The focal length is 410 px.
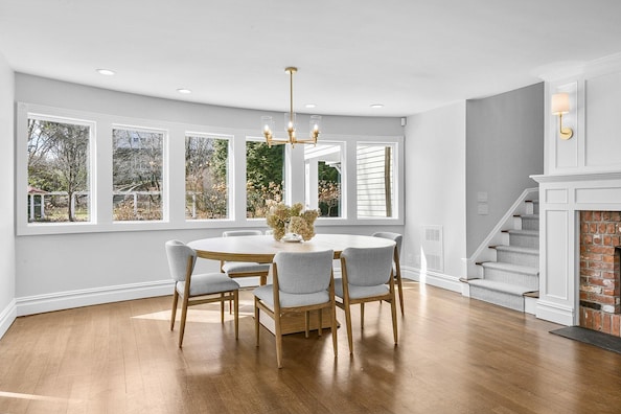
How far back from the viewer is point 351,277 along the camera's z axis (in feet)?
10.8

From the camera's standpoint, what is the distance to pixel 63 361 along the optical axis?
3.07 metres

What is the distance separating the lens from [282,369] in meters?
2.94

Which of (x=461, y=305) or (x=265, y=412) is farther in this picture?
(x=461, y=305)

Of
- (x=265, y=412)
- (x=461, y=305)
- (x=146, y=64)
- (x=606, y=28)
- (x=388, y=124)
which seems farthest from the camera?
(x=388, y=124)

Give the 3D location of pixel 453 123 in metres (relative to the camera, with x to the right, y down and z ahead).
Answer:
(1.93, -1.12, 5.58)

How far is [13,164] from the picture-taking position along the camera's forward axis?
4.10 meters

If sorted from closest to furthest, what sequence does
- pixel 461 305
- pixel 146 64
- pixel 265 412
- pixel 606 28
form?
1. pixel 265 412
2. pixel 606 28
3. pixel 146 64
4. pixel 461 305

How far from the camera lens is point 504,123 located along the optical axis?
5.50 meters

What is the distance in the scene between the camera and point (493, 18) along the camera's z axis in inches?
115

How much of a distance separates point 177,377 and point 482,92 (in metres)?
4.52

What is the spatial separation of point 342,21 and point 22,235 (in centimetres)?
386

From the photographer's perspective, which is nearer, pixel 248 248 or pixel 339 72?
pixel 248 248

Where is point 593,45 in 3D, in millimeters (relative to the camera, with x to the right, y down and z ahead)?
(2355, -1346, 3466)

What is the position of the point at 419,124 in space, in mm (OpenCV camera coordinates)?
(1645, -1238, 6215)

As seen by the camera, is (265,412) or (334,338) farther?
(334,338)

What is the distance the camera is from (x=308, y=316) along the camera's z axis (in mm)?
3712

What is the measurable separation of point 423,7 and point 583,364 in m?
2.82

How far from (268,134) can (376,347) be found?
208 cm

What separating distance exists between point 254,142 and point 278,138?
14.2 inches

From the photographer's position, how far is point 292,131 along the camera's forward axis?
382cm

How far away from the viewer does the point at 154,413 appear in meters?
2.33

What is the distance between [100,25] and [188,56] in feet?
2.70
